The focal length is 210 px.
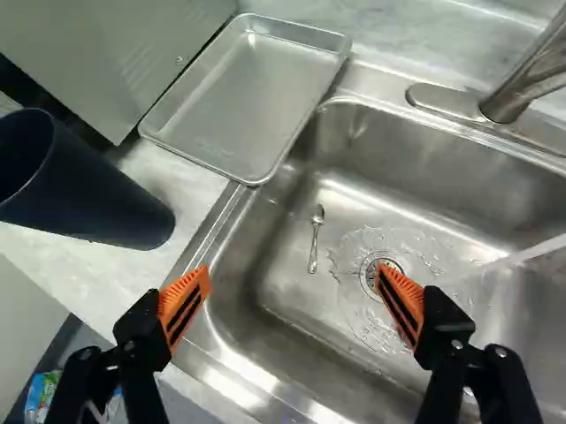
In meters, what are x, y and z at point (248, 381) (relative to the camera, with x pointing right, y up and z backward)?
(-0.049, -0.179, -0.235)

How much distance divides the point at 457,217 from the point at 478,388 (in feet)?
1.43

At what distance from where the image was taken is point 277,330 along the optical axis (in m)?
0.39

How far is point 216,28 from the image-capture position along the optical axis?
36.7cm

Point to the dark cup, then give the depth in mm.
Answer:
(84, 181), 158 mm

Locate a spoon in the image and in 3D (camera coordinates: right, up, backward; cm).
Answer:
(315, 238), at (5.3, -4.1, -48.7)

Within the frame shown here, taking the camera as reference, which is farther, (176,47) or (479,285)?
(479,285)

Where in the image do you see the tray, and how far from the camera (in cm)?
[248,97], 36.1 cm

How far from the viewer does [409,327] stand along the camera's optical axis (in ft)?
0.43

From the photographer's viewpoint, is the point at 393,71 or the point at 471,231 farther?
the point at 471,231

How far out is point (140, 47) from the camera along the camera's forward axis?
0.27 metres

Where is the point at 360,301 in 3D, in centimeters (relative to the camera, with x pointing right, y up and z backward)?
(14.6, -17.2, -45.1)

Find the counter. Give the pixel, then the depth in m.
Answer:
(88, 265), 0.287 m

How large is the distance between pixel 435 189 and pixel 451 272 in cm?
18.1

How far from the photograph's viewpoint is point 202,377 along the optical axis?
0.783 ft

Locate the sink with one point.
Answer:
[416,177]

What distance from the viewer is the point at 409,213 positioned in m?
0.47

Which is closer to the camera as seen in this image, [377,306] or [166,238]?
[166,238]

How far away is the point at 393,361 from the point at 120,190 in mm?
515

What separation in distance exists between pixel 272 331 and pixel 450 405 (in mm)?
334

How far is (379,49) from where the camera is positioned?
1.221 ft

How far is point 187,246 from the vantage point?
28.7cm
